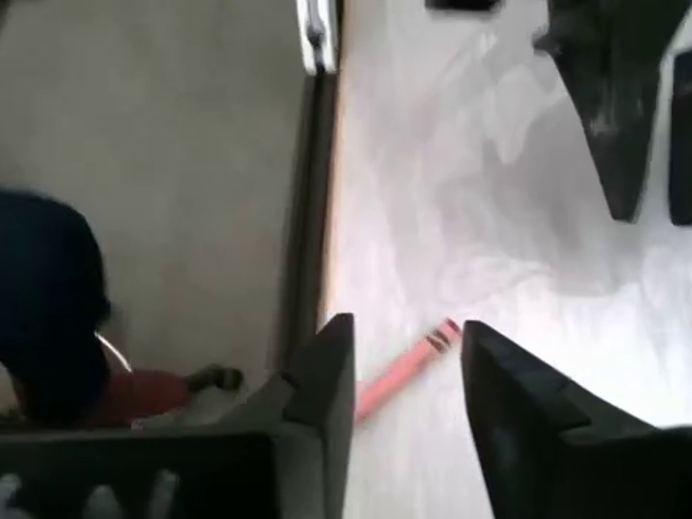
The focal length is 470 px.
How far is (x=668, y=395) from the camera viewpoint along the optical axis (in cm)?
20.5

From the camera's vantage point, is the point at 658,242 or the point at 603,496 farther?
the point at 658,242

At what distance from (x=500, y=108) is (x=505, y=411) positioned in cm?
25.4

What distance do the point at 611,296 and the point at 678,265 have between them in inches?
1.52

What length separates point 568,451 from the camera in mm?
58

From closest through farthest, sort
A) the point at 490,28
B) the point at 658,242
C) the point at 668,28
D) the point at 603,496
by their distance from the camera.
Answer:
the point at 603,496, the point at 668,28, the point at 658,242, the point at 490,28

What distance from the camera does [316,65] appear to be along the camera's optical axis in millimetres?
303

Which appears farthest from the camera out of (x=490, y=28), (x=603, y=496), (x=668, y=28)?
(x=490, y=28)

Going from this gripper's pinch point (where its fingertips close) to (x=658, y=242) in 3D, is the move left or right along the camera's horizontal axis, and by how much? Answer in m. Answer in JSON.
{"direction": "right", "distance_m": 0.149}

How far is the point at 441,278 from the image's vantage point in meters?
0.248

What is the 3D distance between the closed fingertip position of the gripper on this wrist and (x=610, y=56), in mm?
148

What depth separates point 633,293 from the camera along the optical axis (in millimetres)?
230

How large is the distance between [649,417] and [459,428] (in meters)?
0.085

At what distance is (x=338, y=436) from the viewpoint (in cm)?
7.0

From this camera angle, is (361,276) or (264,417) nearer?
(264,417)

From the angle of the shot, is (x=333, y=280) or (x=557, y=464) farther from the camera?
(x=333, y=280)

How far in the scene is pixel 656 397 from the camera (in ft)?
0.675

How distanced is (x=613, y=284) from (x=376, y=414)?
138 mm

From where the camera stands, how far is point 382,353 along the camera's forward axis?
9.31 inches

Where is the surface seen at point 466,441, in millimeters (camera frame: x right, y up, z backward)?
(55, -83, -209)

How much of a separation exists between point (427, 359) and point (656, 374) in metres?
0.107

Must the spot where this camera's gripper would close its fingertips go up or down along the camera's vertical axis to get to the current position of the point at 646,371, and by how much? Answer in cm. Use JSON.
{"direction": "down", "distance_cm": 3.3}

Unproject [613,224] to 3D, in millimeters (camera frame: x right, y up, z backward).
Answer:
(144, 19, -245)

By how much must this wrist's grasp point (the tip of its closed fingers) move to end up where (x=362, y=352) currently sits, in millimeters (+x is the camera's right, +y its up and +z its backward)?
(-6, -28, -130)

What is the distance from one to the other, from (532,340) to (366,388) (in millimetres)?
85

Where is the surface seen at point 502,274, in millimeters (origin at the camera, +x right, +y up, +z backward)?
(83, -8, -244)

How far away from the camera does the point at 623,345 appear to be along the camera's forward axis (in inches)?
8.64
